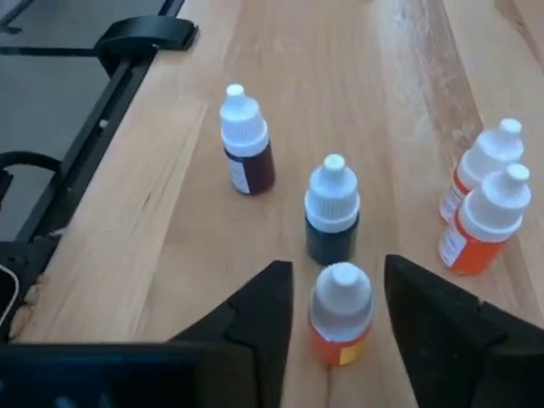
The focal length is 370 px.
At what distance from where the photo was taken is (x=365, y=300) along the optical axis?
90mm

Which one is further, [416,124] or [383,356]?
[416,124]

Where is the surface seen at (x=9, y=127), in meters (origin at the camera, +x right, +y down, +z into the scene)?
(-1.017, -0.298, 1.537)

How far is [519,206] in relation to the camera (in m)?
0.100

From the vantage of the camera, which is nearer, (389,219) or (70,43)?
(389,219)

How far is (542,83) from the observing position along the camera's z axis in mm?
184

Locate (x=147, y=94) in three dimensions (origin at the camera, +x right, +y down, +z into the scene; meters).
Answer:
(-0.067, -0.060, 0.210)

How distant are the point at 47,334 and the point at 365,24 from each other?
233 mm

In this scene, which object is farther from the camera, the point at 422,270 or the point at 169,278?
the point at 169,278

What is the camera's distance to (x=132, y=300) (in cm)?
13.8

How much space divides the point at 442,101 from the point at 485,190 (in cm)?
9.8

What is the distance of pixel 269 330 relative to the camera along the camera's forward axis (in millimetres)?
70

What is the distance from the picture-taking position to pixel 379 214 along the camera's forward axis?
0.148 metres

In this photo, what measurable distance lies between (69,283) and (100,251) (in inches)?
0.62

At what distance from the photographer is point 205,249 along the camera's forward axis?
147 mm

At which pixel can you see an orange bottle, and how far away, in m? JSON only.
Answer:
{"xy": [339, 314], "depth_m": 0.090}

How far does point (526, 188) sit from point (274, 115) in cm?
12.2

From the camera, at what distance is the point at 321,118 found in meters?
0.185
